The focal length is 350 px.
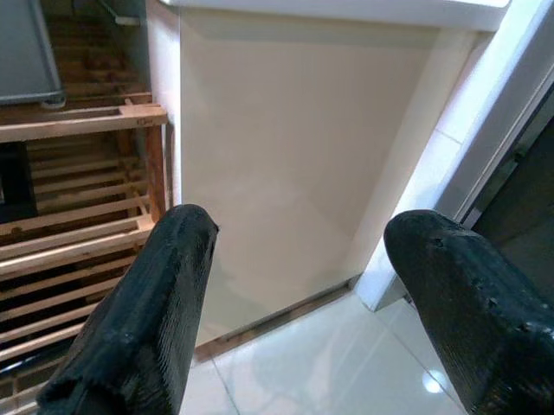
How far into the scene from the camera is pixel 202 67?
1.251 feet

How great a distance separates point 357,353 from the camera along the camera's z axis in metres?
0.92

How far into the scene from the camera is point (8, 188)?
474 mm

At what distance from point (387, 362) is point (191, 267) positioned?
0.98 m

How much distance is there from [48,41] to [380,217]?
0.72 meters

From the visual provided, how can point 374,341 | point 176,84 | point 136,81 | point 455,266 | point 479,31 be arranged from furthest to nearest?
point 374,341 → point 479,31 → point 136,81 → point 176,84 → point 455,266

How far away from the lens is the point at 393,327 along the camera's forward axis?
0.99 metres

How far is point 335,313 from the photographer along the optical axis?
989 millimetres

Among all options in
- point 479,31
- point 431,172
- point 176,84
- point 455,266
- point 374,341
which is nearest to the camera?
point 455,266

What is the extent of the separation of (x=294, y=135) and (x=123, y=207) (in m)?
0.30

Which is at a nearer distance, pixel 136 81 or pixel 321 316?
pixel 136 81

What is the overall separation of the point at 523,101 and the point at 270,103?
55.1cm

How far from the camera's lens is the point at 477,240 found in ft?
0.24

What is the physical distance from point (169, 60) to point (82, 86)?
14.2 centimetres

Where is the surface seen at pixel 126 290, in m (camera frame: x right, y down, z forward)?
(-0.027, 0.016, 0.062)

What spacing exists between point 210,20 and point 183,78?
6.6 cm

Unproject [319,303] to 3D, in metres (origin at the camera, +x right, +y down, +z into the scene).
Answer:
(0.123, 0.286, 1.006)

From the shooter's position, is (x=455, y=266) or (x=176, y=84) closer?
(x=455, y=266)

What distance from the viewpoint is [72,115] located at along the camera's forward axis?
38.7cm

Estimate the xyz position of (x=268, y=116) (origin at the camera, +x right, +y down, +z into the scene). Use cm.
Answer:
(-1.1, -11.9, 47.1)

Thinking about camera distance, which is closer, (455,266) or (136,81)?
(455,266)

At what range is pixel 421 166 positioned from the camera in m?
0.78

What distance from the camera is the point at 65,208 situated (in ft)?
1.76
